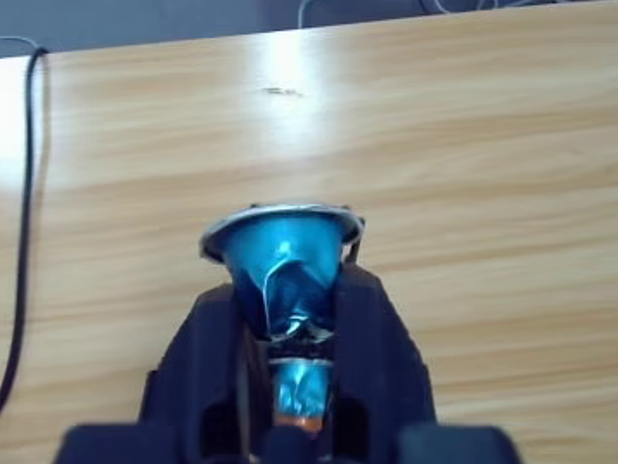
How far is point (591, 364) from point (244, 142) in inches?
12.90

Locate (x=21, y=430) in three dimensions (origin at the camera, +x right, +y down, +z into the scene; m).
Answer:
(-0.200, 0.137, 0.333)

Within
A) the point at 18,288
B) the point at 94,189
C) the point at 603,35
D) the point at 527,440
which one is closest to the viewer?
the point at 527,440

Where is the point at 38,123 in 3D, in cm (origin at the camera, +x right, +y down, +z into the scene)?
(-24.1, -9.6, 46.7)

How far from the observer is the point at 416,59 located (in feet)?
1.71

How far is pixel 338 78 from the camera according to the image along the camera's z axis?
0.51m

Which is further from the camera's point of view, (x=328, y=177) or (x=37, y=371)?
(x=328, y=177)

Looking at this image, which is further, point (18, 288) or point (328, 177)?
point (328, 177)

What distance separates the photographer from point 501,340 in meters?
0.38

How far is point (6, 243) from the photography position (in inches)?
16.00

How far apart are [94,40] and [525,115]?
1467 mm

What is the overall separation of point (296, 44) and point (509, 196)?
24.7 centimetres

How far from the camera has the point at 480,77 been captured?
51.4 cm

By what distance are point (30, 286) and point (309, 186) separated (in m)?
0.24

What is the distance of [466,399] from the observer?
0.36 m

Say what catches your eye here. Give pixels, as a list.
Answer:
- blue capsule (283, 262)

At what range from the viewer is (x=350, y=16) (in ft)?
5.57

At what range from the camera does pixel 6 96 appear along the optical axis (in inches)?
18.98
